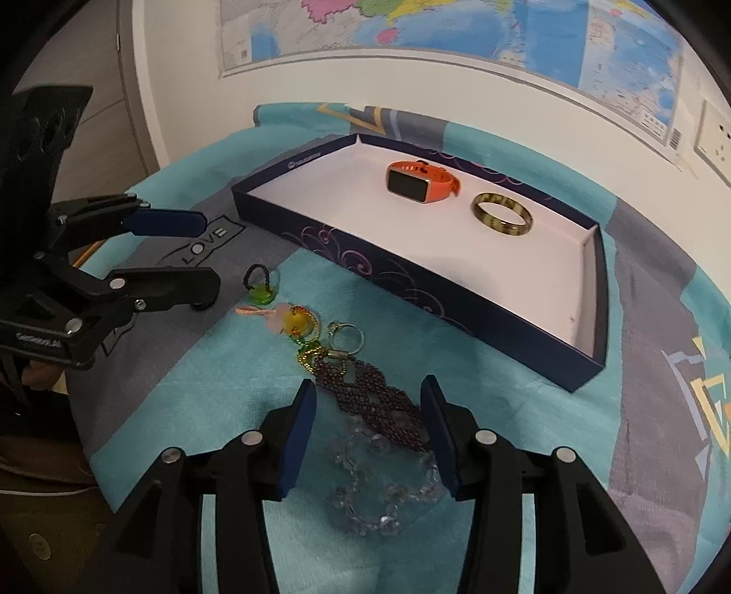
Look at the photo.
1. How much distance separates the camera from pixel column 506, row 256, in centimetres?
19.9
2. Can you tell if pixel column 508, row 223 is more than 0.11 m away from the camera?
yep
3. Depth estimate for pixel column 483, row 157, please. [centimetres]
31.3
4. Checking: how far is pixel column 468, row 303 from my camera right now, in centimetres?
13.9
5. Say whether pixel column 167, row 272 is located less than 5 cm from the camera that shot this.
nope
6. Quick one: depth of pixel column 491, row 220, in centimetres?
21.6
